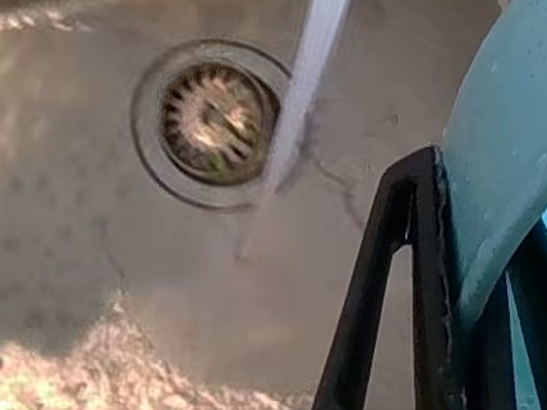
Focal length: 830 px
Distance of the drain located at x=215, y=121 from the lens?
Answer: 56.0 cm
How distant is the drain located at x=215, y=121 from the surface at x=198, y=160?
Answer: 2.9 cm
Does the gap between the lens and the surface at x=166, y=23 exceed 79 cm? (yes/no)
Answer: No
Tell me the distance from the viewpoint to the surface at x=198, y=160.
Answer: 55.3 cm
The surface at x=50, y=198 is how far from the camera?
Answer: 53.3 cm
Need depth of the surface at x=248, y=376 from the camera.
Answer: 52.4 cm
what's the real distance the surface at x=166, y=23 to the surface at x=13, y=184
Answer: 14.4 cm
